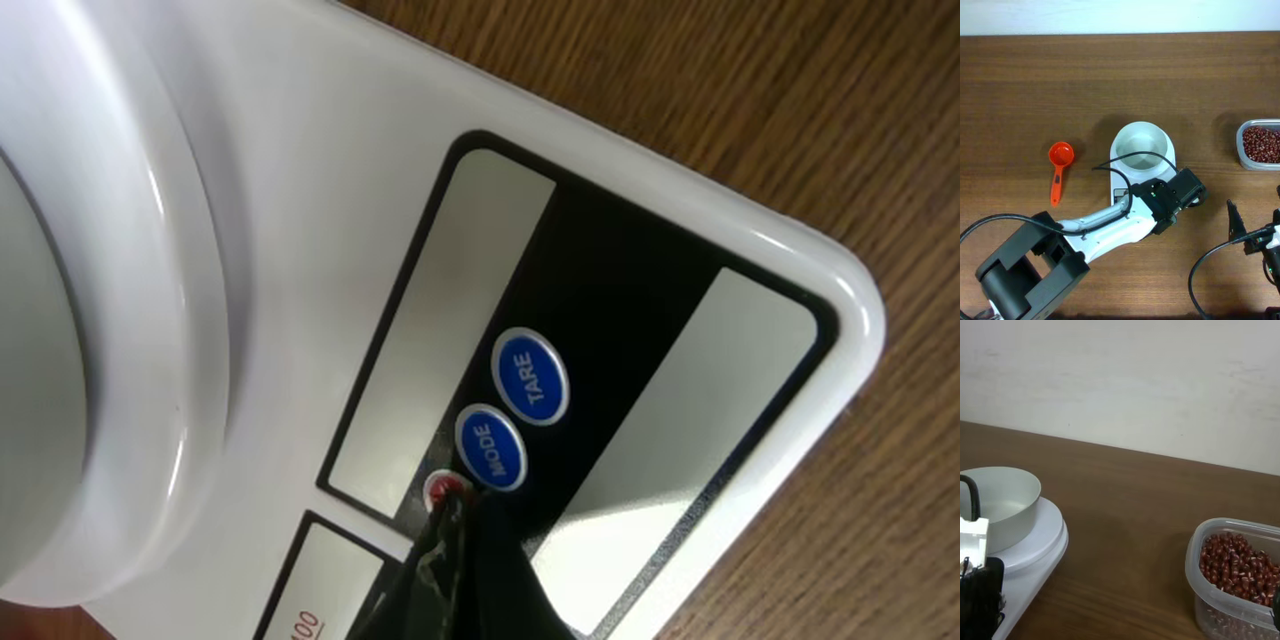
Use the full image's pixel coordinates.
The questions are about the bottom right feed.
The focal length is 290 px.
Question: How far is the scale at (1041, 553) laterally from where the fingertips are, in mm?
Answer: Around 105mm left.

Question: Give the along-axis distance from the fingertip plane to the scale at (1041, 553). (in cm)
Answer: Approx. 17.0cm.

